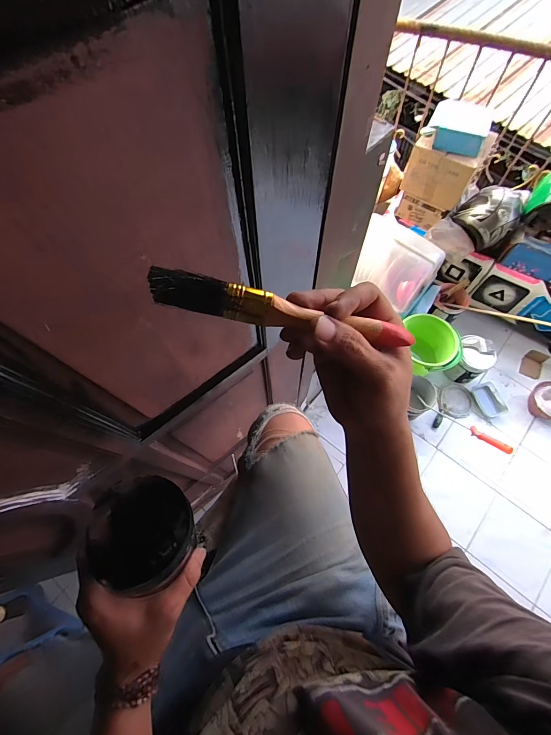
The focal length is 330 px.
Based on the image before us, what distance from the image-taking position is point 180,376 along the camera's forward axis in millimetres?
502

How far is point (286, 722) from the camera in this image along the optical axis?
256mm

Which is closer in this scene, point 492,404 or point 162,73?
point 162,73

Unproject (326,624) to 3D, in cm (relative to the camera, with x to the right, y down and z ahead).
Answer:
(5.8, 29.6, 38.4)

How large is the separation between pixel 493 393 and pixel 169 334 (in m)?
1.772

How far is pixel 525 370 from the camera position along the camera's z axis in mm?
1727

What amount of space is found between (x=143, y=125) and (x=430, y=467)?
1.689 meters

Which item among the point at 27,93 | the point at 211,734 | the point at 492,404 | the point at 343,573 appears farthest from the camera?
the point at 492,404

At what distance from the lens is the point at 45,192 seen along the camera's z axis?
0.210 m

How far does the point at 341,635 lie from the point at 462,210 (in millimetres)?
1784

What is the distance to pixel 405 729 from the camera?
0.224m

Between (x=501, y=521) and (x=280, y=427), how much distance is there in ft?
4.833

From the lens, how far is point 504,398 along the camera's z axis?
1673 millimetres

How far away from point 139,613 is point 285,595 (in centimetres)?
19.9

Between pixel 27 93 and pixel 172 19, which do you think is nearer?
pixel 27 93

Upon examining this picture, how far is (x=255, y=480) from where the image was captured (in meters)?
0.519

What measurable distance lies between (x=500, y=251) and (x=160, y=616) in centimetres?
189.4

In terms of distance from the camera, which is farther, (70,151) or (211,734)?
(211,734)

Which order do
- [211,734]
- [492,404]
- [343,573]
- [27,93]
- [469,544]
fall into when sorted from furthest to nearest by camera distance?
[492,404] → [469,544] → [343,573] → [211,734] → [27,93]

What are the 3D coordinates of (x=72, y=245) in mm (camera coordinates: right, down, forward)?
(-150, -90, 247)

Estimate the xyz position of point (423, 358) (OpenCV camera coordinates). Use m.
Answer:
(0.785, -0.049, 1.772)

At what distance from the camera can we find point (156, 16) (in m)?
0.189

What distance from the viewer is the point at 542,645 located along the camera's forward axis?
22.1 cm
